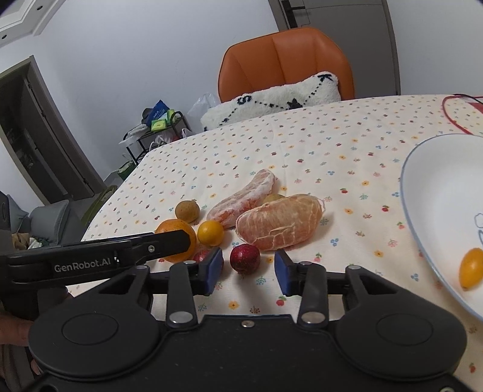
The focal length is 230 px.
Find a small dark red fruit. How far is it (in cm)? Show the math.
Position in the image: (244, 258)
Endpoints: (229, 259), (260, 259)
Span in the image = 260 - 229 = 31 px
True span: about 2.4 cm
Distance = focal length * true span / span in the image = 230 * 2.4 / 31 = 17.8 cm
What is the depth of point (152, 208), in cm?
29.7
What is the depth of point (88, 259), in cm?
9.4
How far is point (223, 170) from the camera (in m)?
0.310
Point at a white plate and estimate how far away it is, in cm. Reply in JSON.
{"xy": [406, 181], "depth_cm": 14.1}
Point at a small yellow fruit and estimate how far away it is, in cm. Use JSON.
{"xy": [210, 232], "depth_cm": 20.0}
